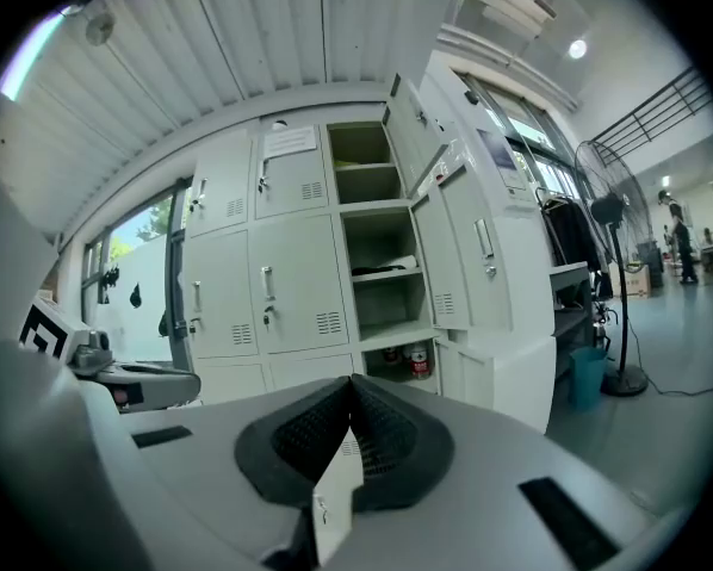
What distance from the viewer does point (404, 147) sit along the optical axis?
21.04 inches

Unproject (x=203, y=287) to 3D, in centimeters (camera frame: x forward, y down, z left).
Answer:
(51.4, 0.8, 53.4)

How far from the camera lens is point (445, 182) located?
1.451ft

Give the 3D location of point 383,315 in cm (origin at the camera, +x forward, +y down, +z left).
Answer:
(95.9, 16.1, -14.5)

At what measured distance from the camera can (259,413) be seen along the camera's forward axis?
2.41 inches

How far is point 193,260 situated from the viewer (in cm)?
52.0

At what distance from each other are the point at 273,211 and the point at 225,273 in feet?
0.872

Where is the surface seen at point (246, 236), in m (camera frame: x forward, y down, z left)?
(0.541, -0.166, 0.373)

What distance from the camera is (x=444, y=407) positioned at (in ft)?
0.230

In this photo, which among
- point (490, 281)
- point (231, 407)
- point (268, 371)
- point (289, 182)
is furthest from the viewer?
point (289, 182)

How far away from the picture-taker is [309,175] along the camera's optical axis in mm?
577

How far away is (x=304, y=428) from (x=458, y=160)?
0.564m

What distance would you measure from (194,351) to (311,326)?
1.489ft

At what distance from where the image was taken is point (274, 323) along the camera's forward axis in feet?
1.706

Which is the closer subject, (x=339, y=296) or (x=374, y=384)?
(x=374, y=384)

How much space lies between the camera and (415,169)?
0.506 metres

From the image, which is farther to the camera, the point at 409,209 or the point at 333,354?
the point at 409,209

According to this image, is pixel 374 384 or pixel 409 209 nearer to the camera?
pixel 374 384

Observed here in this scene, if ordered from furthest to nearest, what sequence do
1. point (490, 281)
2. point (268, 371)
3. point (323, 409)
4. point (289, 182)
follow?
point (289, 182), point (268, 371), point (490, 281), point (323, 409)

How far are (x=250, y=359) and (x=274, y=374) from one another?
92mm

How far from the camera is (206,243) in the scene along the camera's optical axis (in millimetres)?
529

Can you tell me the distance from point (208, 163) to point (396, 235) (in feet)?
3.098

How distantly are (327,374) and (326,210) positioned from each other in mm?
526
